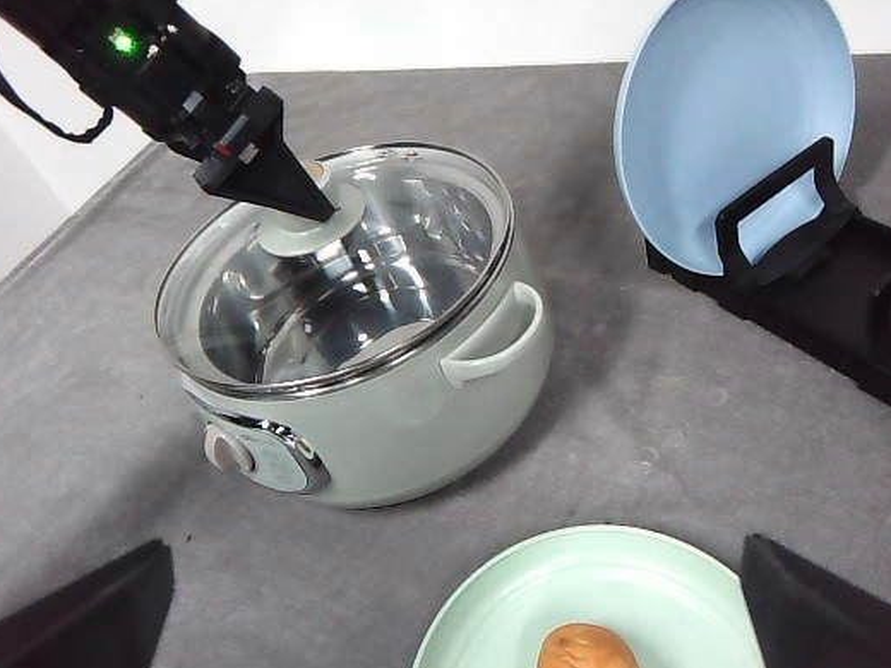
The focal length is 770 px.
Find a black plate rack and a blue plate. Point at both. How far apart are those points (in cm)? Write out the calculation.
Black plate rack: pixel (885, 305), depth ≈ 44.8 cm
Blue plate: pixel (741, 74), depth ≈ 53.6 cm
Difference across the image ≈ 17.5 cm
Depth difference = 53.6 - 44.8 = 8.8 cm
Distance = √(difference across the image² + depth difference²) = √(17.5² + 8.8²) = 19.6 cm
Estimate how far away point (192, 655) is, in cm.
49.8
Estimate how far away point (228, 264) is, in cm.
53.4
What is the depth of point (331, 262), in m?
0.573
